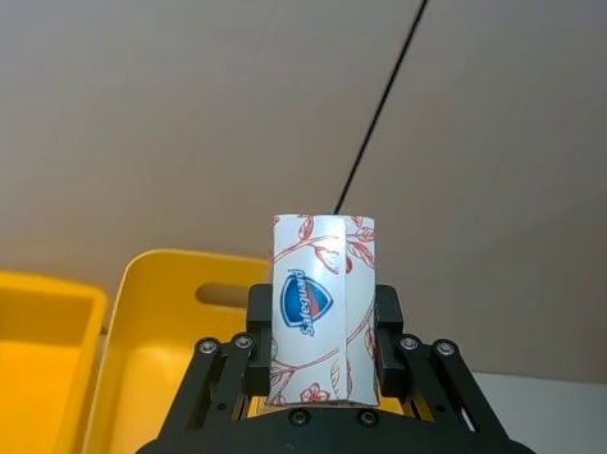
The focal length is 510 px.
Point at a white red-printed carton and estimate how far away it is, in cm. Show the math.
Location: (322, 284)
Endpoints: (272, 310), (374, 310)
Size in the image = 374 - 272 = 102 px
Real size ~ 3.2 cm
Distance from the camera = focal length * real size / size in the image = 510 * 3.2 / 102 = 16.0 cm
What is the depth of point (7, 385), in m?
0.398
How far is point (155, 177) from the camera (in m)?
0.374
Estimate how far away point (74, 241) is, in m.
0.403
